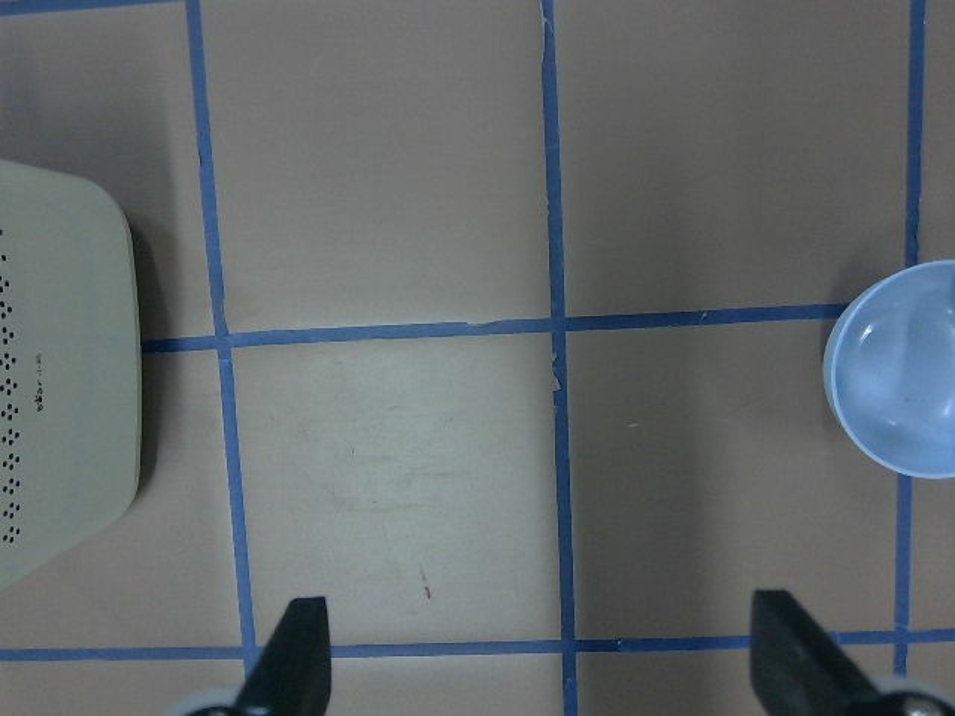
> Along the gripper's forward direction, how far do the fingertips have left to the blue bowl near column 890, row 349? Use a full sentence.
Counting only the direction the gripper points, the blue bowl is ahead of the jaw tips by 12.4 in.
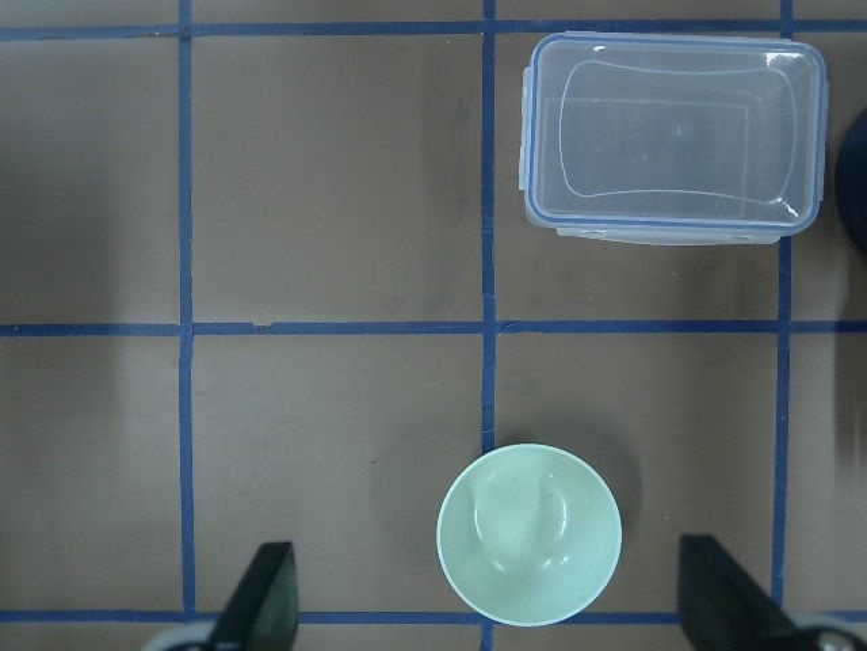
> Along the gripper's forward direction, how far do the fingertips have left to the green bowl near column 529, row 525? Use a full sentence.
Counting only the direction the gripper points, the green bowl is ahead of the jaw tips by 13.0 in.
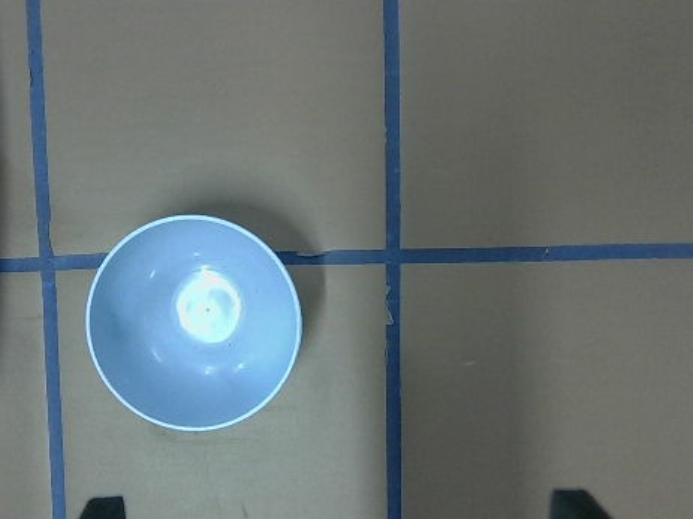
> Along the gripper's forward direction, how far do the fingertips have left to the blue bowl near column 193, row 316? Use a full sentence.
Counting only the direction the gripper points, the blue bowl is ahead of the jaw tips by 12.5 in.
